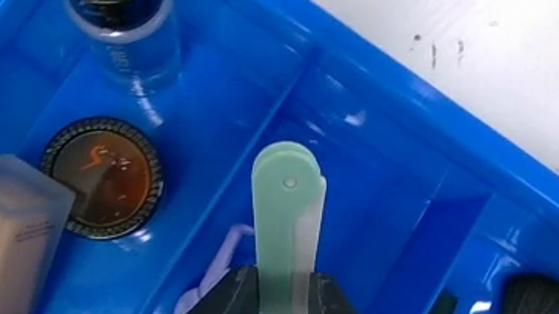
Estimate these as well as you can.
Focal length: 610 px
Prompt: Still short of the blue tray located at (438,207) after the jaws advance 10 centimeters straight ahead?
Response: no

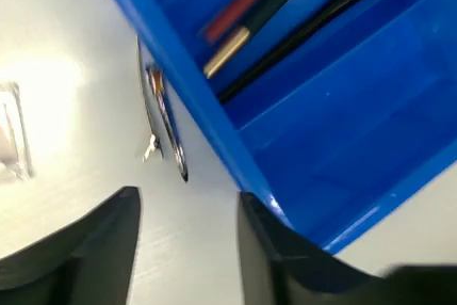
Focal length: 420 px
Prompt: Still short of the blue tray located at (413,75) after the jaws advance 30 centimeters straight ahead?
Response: no

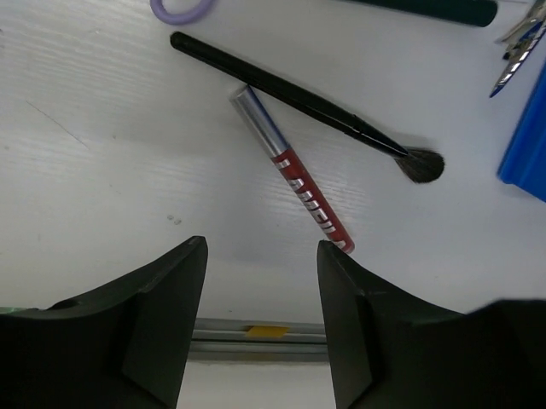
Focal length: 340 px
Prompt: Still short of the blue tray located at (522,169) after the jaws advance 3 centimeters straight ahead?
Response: yes

